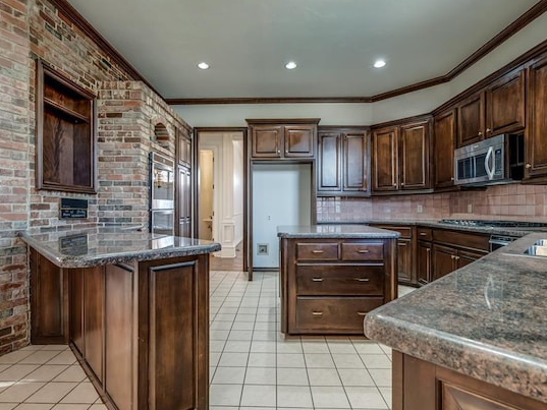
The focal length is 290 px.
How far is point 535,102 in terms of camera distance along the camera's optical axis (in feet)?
7.93

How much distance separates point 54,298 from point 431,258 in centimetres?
388

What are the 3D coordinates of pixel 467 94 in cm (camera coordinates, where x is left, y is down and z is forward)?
(-220, -126, 326)

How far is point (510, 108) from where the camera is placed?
8.73ft

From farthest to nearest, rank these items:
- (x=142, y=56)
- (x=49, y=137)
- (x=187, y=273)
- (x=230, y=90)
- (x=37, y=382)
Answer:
(x=230, y=90) → (x=142, y=56) → (x=49, y=137) → (x=37, y=382) → (x=187, y=273)

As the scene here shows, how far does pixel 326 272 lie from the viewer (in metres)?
2.42

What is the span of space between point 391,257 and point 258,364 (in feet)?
4.47

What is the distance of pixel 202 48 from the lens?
10.7ft

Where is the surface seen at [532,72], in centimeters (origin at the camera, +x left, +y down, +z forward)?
(-220, -113, 244)

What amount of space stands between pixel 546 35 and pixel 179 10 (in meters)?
3.33

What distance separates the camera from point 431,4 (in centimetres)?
256

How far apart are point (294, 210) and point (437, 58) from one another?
2874 mm

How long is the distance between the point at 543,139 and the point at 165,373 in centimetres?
319

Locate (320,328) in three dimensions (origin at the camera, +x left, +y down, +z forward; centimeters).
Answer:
(-39, 104, 241)

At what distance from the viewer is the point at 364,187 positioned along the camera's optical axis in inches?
177

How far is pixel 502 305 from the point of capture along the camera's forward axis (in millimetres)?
581

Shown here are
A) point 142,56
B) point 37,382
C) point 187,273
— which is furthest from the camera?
point 142,56

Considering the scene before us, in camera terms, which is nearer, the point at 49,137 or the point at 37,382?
the point at 37,382

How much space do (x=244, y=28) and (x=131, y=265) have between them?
2636 mm

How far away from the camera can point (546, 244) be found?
1625 mm

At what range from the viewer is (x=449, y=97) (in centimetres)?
396

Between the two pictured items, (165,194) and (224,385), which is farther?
(165,194)
